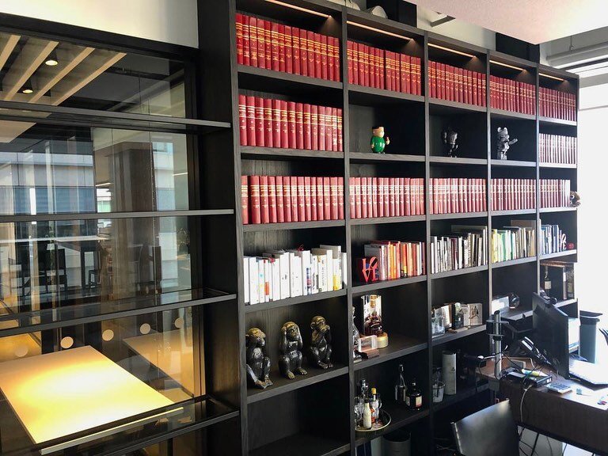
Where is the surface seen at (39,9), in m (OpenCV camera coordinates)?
(-1.08, -0.89, 2.00)

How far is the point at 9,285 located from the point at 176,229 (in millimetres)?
760

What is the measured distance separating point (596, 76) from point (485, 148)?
1881 mm

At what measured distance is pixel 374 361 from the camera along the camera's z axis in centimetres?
286

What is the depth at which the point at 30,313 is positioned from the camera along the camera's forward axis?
78.8 inches

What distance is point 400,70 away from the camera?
119 inches

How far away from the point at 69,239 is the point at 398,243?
186 cm

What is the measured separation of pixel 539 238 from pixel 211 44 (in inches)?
118

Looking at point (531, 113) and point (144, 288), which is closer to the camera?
point (144, 288)

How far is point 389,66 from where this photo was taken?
2.96 metres

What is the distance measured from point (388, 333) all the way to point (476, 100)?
1.74 m

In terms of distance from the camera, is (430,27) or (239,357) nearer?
(239,357)

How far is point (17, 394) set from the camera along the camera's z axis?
6.54 ft

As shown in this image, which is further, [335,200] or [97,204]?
[335,200]

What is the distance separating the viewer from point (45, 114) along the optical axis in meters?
2.00

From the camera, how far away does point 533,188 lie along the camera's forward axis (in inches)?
156

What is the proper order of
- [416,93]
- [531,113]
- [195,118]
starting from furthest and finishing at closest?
[531,113] → [416,93] → [195,118]

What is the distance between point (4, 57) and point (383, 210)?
6.64ft

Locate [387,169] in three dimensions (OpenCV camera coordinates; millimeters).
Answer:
(561, -391, 3311)

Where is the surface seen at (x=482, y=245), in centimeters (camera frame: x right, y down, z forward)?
(128, 13, 353)

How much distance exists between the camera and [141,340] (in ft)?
7.69

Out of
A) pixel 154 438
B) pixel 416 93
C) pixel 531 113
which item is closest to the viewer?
pixel 154 438

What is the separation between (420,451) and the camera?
3.25m
